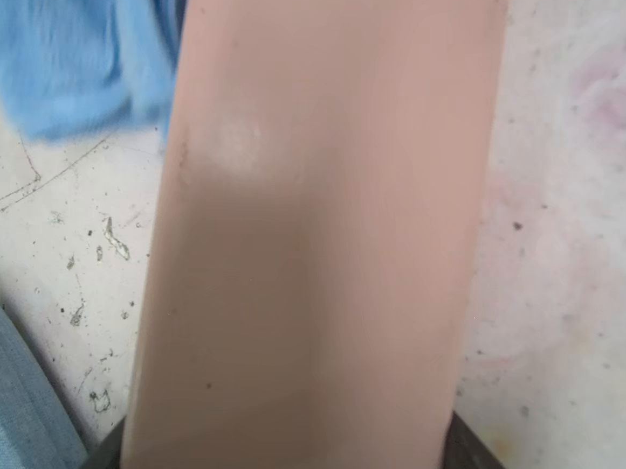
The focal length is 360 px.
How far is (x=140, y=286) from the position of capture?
0.488ft

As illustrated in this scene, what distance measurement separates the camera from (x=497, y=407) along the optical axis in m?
0.101

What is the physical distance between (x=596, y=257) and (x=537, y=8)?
0.063 metres

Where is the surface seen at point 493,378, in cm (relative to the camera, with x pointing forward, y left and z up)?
(10.1, -4.7, -3.6)

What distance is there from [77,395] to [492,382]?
16.9cm

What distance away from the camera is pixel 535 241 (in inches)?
3.90

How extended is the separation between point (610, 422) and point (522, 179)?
0.189ft

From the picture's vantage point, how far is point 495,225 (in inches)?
4.03

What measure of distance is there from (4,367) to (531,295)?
20.1cm

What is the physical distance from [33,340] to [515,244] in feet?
0.700

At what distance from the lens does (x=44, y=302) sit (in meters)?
0.172

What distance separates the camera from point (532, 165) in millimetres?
100

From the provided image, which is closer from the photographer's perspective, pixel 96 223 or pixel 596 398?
pixel 596 398

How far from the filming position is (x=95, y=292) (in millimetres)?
159

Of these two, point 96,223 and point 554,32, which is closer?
point 554,32

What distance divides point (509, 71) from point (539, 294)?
0.185 feet

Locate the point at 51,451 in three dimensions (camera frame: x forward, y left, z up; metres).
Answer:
(0.138, 0.103, -0.080)

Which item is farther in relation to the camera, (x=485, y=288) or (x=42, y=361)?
(x=42, y=361)

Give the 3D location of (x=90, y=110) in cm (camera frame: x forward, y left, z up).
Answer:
(13.6, 8.8, 4.6)

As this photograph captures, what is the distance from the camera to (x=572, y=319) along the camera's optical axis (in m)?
0.096

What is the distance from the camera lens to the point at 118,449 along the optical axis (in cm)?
8.0
